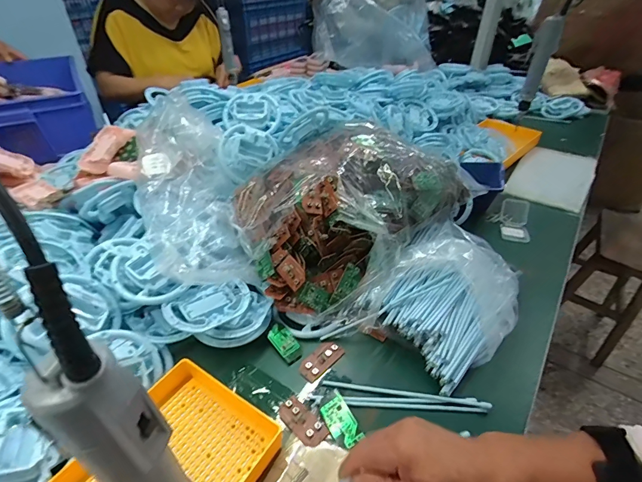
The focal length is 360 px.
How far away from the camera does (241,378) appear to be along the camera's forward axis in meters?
0.450

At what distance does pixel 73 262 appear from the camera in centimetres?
47.8

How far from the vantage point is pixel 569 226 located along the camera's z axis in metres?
0.693

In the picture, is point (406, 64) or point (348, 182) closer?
point (348, 182)

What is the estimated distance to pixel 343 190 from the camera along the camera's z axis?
1.687ft

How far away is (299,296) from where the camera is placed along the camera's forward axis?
1.616 ft

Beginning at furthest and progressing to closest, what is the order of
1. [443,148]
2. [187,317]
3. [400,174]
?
1. [443,148]
2. [400,174]
3. [187,317]

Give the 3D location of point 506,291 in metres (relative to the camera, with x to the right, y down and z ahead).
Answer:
(0.258, 0.070, 0.508)

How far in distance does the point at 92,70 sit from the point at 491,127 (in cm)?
123.6

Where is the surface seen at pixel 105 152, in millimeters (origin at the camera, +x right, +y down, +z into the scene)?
(-349, -144, 591)

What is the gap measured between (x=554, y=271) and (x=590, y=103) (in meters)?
0.600

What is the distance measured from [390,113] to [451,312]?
0.442 meters

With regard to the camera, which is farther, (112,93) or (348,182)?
(112,93)

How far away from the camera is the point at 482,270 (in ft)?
1.696

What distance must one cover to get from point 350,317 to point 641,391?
1.294m

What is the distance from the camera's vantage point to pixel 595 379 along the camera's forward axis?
48.79 inches

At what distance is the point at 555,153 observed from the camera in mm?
851

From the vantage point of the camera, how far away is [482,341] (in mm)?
461

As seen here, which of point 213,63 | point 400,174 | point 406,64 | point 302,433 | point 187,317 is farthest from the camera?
point 213,63

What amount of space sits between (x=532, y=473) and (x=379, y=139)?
465mm

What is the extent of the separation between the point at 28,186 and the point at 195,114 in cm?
31.3

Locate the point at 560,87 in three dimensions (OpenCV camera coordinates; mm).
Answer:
(652, -419, 993)
